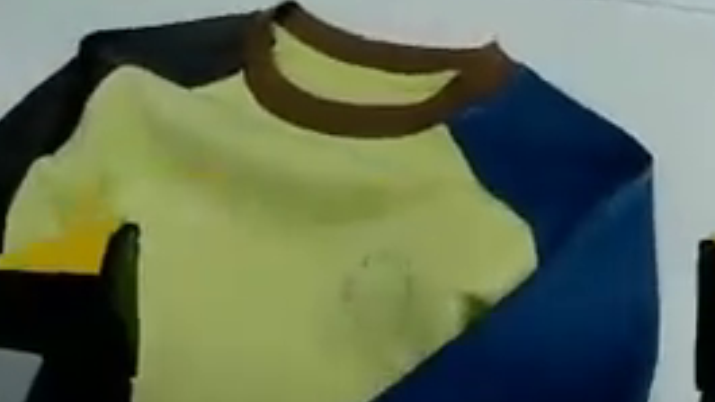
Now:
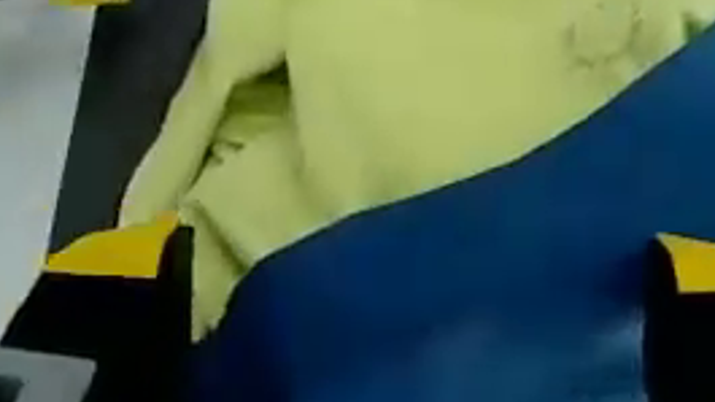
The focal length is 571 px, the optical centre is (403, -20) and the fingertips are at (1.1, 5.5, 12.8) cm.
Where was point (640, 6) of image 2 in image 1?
[412, 278]
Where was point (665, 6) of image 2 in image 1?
[439, 281]
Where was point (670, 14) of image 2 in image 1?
[444, 294]
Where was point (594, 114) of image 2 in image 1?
out of view
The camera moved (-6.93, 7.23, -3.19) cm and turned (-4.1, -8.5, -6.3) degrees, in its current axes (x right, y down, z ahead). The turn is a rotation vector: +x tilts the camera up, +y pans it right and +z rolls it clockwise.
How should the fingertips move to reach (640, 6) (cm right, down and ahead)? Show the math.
Same point in image 1: (412, 278)
Lens distortion: too large to triangulate
Depth by eye ≈ 20.6 cm
Right of the camera ≈ 9.1 cm
Down from the camera ≈ 1.0 cm
From the fingertips = (right, down, depth) − fingertips = (9.1, 1.0, 20.6) − (1.1, 5.5, 12.8) = (8.0, -4.5, 7.8) cm
Is that point where the fingertips would close? no
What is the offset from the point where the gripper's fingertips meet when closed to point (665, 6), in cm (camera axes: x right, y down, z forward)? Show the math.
Same point in image 1: (439, 281)
Lens distortion: too large to triangulate
Depth by eye ≈ 19.4 cm
Right of the camera ≈ 9.6 cm
Down from the camera ≈ 1.0 cm
From the fingertips = (right, down, depth) − fingertips = (9.6, 1.0, 19.4) − (1.1, 5.5, 12.8) = (8.5, -4.5, 6.6) cm
Is that point where the fingertips would close? no
